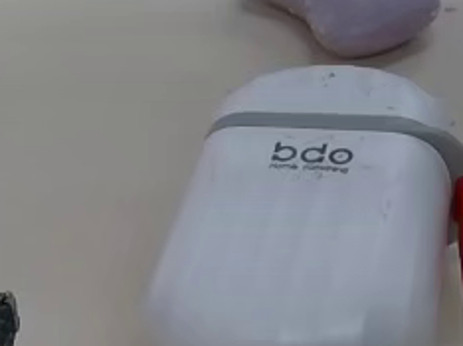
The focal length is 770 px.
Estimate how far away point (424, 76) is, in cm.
25.6
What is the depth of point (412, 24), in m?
0.260
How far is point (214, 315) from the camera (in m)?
0.147
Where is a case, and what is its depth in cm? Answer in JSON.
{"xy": [313, 277], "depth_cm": 15.1}
